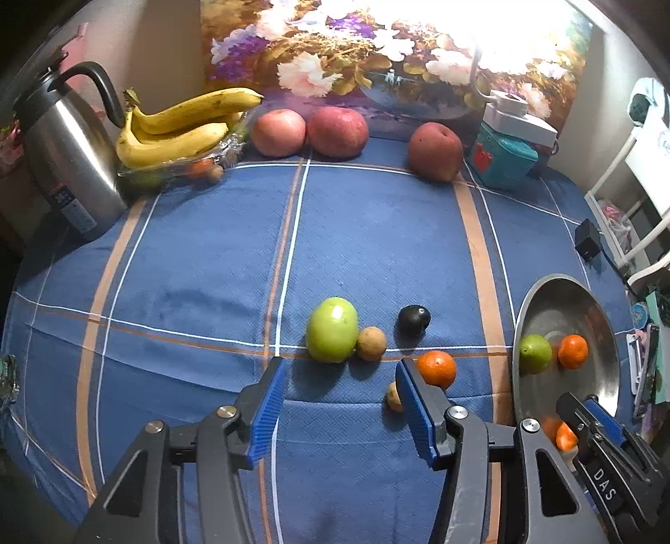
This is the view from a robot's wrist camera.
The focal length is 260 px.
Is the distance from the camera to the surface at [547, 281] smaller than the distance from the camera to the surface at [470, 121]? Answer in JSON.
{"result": true}
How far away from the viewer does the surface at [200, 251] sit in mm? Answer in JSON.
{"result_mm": 236}
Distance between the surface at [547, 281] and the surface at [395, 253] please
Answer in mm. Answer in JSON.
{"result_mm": 175}
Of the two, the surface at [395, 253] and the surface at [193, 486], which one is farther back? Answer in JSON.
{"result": "surface at [395, 253]"}
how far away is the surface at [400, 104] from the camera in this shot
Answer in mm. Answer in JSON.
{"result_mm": 286}
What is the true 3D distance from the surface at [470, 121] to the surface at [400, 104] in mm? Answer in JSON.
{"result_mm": 116}
